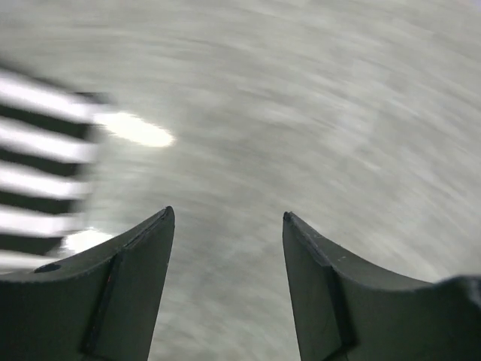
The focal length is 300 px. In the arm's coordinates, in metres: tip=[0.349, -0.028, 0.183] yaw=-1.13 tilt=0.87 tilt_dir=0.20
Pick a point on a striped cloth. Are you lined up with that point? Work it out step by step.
Striped cloth: pixel (47, 125)
Going straight down, the gripper lands at: (189, 190)
Offset right in the image ≈ -0.137 m
Offset up in the image ≈ 0.064 m
Image right, in the arm's axes = (cos(yaw), sin(yaw)) = (cos(-1.13), sin(-1.13)) = (0.427, -0.904)
Image up, in the arm's axes = (-sin(yaw), cos(yaw)) = (0.904, 0.427)
Move = offset right × image right + offset up × image up = -0.137 × (0.427, -0.904) + 0.064 × (0.904, 0.427) = (-0.001, 0.151) m
New position = tip + move = (0.349, -0.028) + (-0.001, 0.151) = (0.348, 0.123) m
Distance to move = √((-0.001)² + 0.151²) = 0.151 m
Lined up (within 0.02 m)? 0.151 ≥ 0.02, so no
